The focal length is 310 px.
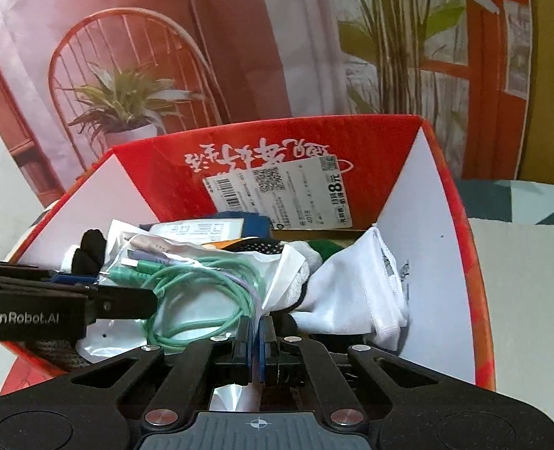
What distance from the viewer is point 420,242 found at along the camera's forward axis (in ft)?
0.575

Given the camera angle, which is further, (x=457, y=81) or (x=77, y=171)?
(x=77, y=171)

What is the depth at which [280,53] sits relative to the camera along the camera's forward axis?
433mm

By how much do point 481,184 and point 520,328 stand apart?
0.730ft

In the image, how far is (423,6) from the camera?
12.77 inches

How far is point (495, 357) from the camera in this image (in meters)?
0.191

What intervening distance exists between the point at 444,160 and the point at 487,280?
14.9 centimetres

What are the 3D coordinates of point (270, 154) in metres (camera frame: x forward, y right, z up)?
(0.272, -0.006, 0.061)

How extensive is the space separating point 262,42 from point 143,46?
8.33 inches

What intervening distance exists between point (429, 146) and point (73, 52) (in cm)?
64.5

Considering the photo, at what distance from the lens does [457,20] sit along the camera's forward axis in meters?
0.320

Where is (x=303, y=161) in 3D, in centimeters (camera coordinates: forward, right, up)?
(26.9, 2.3, 5.4)

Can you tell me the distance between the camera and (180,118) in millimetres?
547

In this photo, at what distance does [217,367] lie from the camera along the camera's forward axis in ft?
0.280

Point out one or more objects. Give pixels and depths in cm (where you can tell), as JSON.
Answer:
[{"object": "bag", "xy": [283, 268]}, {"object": "red box", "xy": [270, 145], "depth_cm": 26.6}]

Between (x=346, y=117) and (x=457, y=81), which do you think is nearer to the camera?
(x=346, y=117)

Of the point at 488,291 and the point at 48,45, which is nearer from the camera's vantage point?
the point at 488,291

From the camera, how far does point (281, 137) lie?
0.849ft
